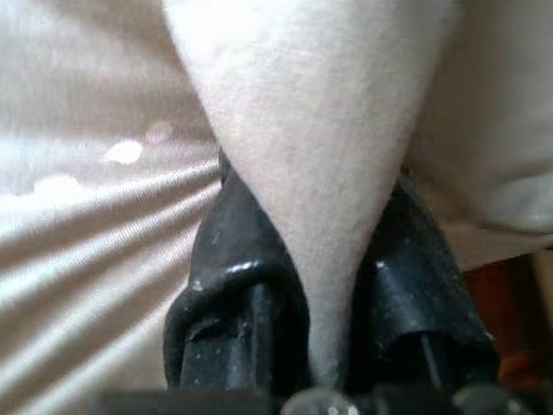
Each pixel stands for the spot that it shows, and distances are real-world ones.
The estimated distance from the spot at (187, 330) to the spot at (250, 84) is thirty-four millimetres.
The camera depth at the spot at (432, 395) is fifty-two millimetres.
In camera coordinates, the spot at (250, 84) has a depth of fifty-six millimetres.
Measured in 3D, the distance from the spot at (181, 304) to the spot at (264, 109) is twenty-eight millimetres.
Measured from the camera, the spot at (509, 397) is fifty-two millimetres away.
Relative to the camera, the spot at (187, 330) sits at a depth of sixty millimetres.
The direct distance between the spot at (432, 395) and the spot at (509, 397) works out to nine millimetres.
